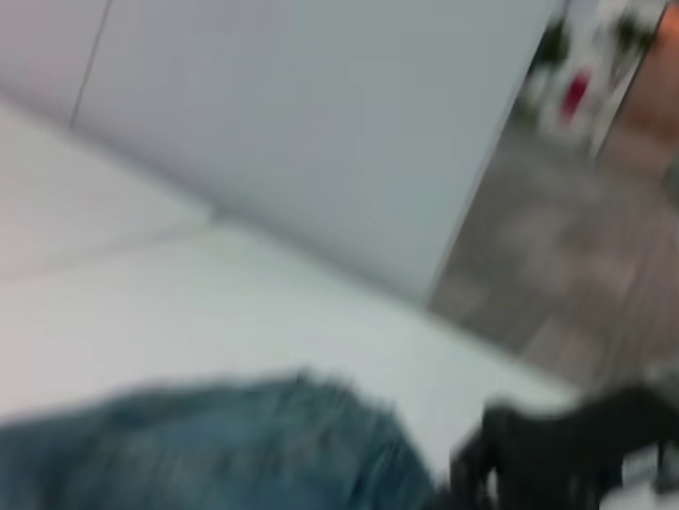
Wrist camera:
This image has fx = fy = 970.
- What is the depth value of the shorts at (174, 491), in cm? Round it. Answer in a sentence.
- From the viewpoint of this photo, the shorts at (174, 491) is 39 cm away.
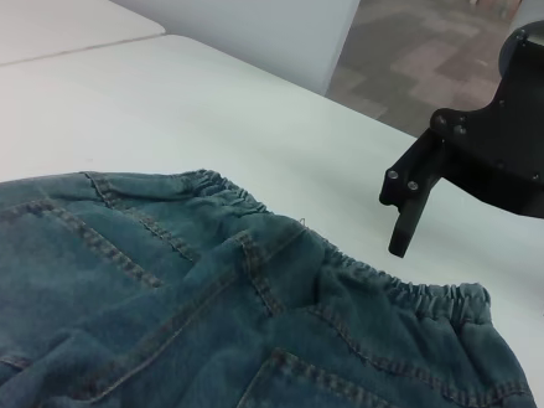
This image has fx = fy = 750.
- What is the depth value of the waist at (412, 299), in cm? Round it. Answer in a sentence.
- From the viewpoint of this photo, the waist at (412, 299) is 45 cm away.
